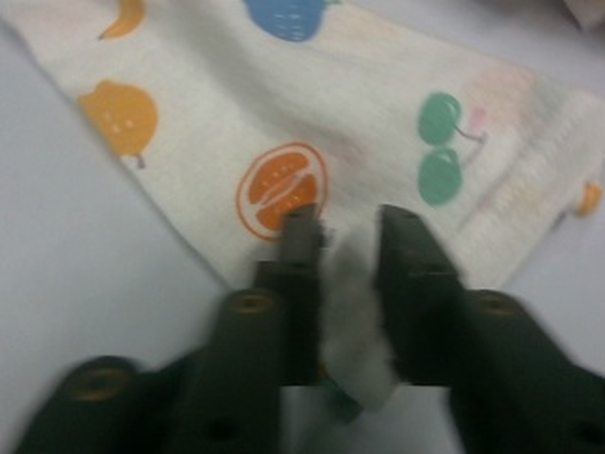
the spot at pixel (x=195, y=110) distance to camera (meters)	0.11
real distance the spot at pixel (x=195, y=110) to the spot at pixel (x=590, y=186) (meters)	0.11
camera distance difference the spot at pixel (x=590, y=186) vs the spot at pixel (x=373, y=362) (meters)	0.03
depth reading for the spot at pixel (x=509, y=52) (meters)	0.15
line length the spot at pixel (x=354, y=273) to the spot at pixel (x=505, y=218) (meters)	0.04
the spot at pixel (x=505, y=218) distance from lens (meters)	0.10
